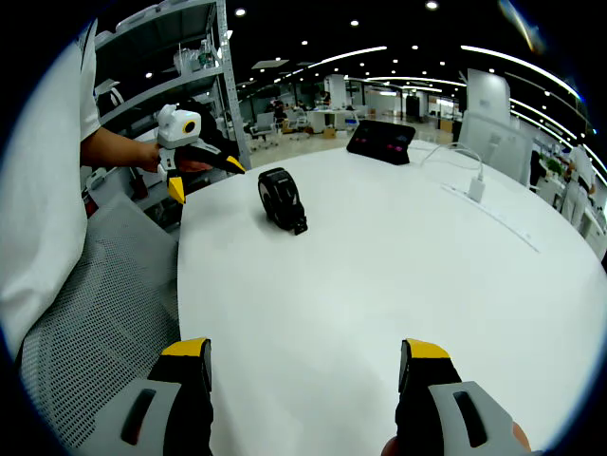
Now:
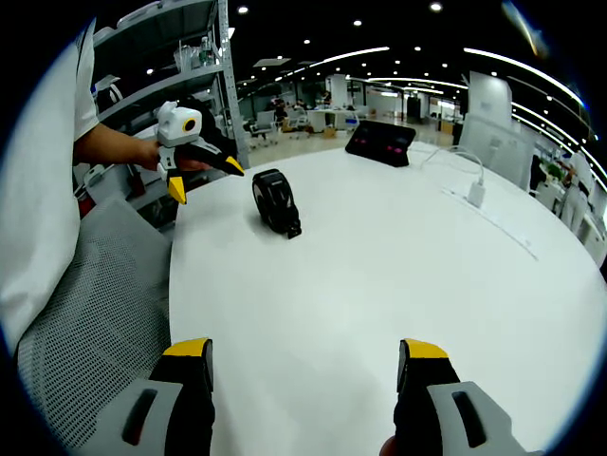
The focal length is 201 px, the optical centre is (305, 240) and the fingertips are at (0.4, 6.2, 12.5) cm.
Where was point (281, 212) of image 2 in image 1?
[287, 209]
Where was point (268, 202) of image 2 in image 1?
[275, 200]
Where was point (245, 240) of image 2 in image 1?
[250, 238]
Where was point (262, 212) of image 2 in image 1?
[268, 210]
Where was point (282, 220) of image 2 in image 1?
[288, 217]
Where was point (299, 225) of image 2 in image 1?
[305, 221]
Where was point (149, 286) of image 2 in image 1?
[157, 285]
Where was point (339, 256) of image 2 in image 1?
[344, 252]
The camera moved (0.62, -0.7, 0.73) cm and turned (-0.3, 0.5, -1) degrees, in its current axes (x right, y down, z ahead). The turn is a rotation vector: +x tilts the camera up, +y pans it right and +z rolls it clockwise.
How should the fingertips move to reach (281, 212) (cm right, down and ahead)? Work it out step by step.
In image 1: (287, 209)
Lens distortion: small
With the camera's turn undone = (287, 209) rotated by (0.3, -0.5, 1) degrees = (286, 208)
Disparity in x = 286 − 281 = 5 px, too small to triangulate
Depth by eye ≈ 28.7 cm
Right of the camera ≈ -3.6 cm
Down from the camera ≈ -4.1 cm
From the fingertips = (right, down, depth) − fingertips = (-3.6, -4.1, 28.7) − (0.4, 6.2, 12.5) = (-4.0, -10.3, 16.2) cm
Would the fingertips close on that exact spot? no
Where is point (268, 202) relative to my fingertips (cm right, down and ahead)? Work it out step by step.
In image 1: (275, 200)
Lens distortion: small
With the camera's turn undone = (275, 200) rotated by (0.3, -0.5, 1) degrees = (274, 198)
Disparity in x = 274 − 268 = 6 px, too small to triangulate
Depth by eye ≈ 28.9 cm
Right of the camera ≈ -5.4 cm
Down from the camera ≈ -5.6 cm
From the fingertips = (right, down, depth) − fingertips = (-5.4, -5.6, 28.9) − (0.4, 6.2, 12.5) = (-5.8, -11.8, 16.4) cm
Would the fingertips close on that exact spot? no
